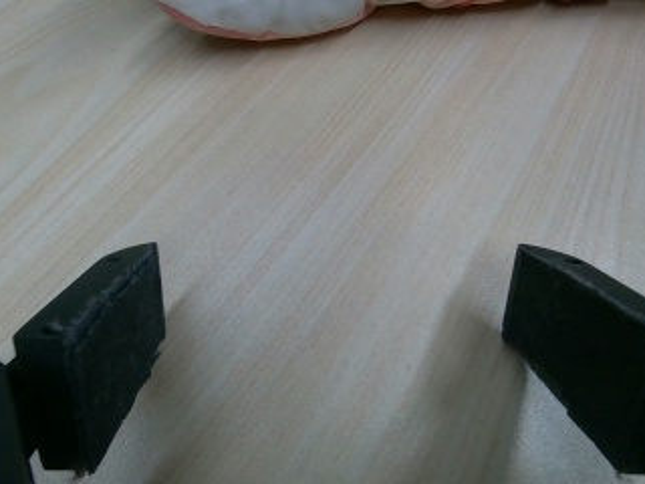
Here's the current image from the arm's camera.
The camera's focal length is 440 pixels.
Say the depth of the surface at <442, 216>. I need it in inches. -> 4.8 in
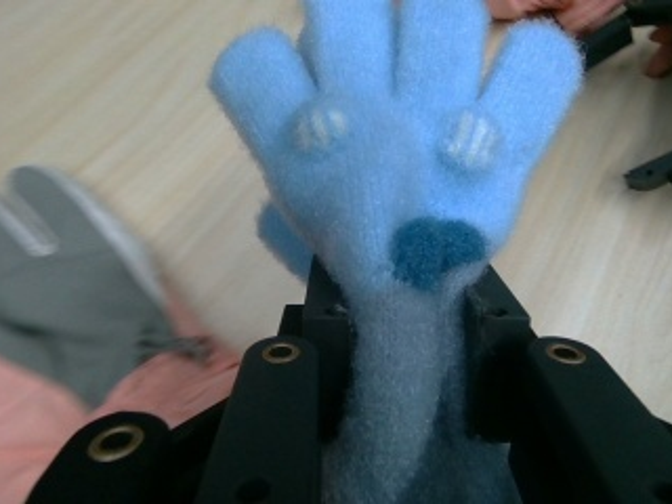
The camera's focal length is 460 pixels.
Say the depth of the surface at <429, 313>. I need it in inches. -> 3.2 in
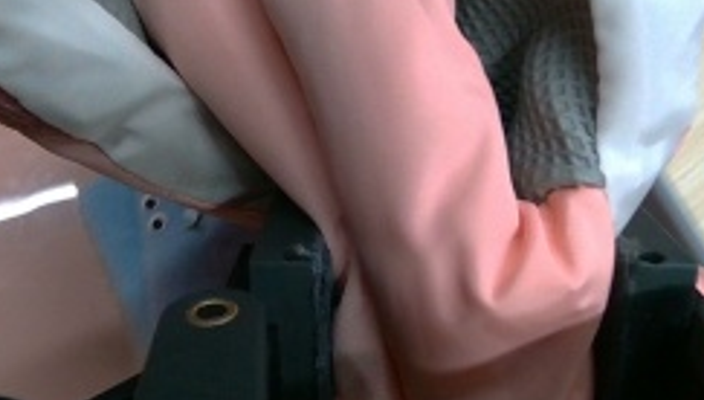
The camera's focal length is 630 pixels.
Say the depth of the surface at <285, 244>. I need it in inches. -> 3.1 in
